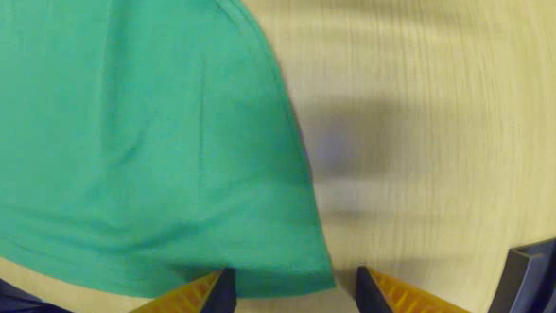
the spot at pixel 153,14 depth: 127 millimetres
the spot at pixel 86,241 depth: 137 millimetres
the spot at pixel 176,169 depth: 132 millimetres
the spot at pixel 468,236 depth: 128 millimetres
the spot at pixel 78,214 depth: 135 millimetres
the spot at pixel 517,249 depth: 123 millimetres
